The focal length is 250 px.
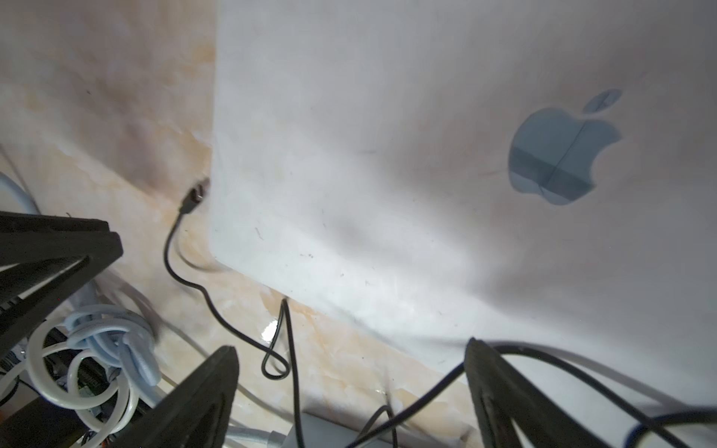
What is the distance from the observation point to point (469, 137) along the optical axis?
0.097m

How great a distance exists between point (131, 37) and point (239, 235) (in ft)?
0.422

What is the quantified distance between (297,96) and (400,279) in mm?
93

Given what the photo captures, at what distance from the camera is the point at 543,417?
64mm

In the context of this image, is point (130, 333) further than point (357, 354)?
Yes

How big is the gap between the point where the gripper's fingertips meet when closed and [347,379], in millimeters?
90

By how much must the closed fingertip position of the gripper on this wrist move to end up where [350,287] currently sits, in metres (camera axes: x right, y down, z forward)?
(-0.001, -0.016, 0.037)

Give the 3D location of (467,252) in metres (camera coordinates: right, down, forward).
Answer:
(0.050, 0.014, 0.109)

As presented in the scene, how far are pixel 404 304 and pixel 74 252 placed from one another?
0.174 m

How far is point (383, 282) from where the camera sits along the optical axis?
125 mm

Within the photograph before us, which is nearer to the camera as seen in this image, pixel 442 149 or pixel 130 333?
pixel 442 149

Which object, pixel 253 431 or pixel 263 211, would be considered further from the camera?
pixel 253 431

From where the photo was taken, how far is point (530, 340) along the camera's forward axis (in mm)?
110

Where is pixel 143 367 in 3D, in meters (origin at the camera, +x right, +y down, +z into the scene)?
(-0.145, 0.098, 0.175)

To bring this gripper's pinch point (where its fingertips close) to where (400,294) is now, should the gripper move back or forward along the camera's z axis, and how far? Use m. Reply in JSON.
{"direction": "forward", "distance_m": 0.029}

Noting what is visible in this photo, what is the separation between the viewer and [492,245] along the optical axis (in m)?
0.105

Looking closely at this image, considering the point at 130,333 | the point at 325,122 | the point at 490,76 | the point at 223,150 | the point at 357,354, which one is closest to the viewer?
the point at 490,76

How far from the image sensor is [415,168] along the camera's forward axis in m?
0.106

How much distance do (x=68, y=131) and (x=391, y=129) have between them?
0.832 feet

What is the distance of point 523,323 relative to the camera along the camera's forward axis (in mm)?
109

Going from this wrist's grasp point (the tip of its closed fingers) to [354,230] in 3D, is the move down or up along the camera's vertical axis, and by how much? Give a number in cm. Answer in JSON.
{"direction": "up", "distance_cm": 4.5}

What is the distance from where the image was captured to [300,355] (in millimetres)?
178

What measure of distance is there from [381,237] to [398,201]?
18mm

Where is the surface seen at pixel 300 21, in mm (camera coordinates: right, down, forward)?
(-21, -76, 104)

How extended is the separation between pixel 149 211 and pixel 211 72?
0.375 feet

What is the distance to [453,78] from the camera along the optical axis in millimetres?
93

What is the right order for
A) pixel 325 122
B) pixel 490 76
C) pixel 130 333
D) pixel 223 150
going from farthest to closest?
pixel 130 333 → pixel 223 150 → pixel 325 122 → pixel 490 76
